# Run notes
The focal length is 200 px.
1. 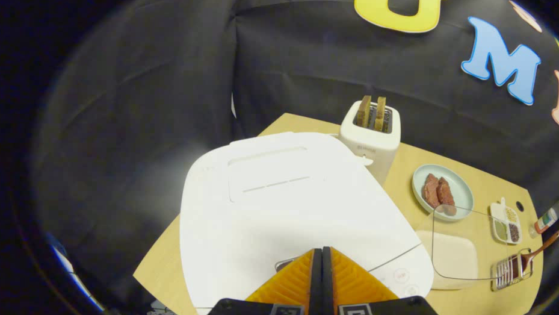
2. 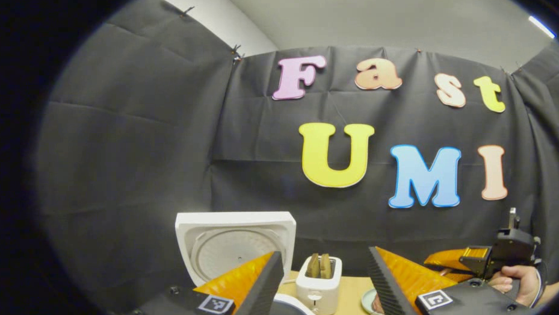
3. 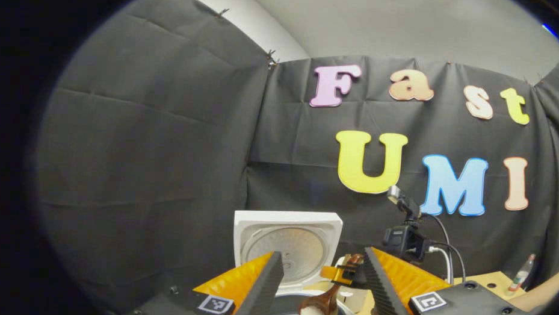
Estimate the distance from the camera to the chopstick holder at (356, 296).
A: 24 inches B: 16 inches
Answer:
B
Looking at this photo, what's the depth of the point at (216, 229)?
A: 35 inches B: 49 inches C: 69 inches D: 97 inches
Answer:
A
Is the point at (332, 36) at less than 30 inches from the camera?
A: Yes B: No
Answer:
B
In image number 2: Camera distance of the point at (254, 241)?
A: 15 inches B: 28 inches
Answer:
A
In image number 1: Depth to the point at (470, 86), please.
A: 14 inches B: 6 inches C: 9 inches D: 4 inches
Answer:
A
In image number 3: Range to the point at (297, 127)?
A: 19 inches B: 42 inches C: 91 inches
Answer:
B
